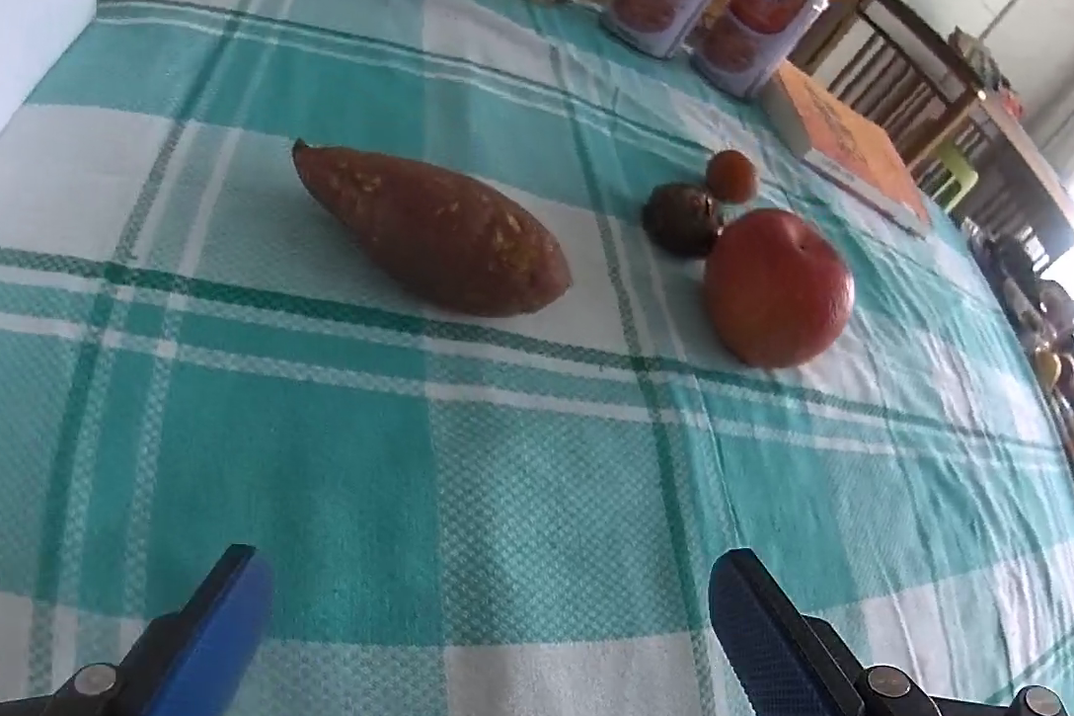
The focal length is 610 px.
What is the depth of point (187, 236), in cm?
17.1
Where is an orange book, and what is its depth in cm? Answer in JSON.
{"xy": [837, 141], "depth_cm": 42.4}
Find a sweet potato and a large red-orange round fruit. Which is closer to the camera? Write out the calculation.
Sweet potato: at (453, 239), depth ~ 17.0 cm
Large red-orange round fruit: at (777, 287), depth ~ 21.2 cm
Depths: 17.0 < 21.2
Answer: sweet potato
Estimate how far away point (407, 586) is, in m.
0.147
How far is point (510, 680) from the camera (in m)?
0.143
